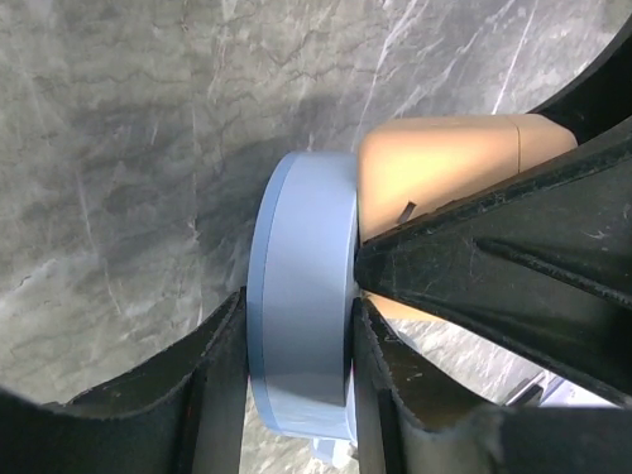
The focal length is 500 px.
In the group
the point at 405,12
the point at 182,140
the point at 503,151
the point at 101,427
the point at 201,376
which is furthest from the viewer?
the point at 405,12

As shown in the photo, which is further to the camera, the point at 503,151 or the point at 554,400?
the point at 554,400

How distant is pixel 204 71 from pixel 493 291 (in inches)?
4.36

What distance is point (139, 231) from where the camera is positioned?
166 millimetres

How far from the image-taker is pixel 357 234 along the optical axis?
0.463 ft

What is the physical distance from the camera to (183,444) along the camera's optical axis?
0.07 m

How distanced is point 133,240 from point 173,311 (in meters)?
0.04

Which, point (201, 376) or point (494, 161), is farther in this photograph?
point (494, 161)

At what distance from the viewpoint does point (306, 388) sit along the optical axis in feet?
0.45

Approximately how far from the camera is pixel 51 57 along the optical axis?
13.0cm

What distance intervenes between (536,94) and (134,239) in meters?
0.26

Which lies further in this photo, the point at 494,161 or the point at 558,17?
the point at 558,17

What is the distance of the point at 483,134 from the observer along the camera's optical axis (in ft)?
0.43

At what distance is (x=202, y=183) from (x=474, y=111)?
0.17 metres

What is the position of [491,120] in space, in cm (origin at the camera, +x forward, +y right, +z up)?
(13.5, 4.8, 3.2)

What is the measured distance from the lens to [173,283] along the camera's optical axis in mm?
183

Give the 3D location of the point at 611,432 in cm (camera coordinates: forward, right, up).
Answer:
(3.2, 2.0, -1.3)

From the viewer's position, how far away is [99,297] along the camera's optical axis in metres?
0.17

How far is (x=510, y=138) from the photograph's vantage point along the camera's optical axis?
12.9 centimetres

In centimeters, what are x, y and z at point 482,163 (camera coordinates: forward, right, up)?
(12.9, 4.4, 1.9)

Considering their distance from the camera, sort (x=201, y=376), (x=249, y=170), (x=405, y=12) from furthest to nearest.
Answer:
1. (x=405, y=12)
2. (x=249, y=170)
3. (x=201, y=376)

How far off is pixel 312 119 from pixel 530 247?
10.3 cm

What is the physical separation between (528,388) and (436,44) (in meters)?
0.48
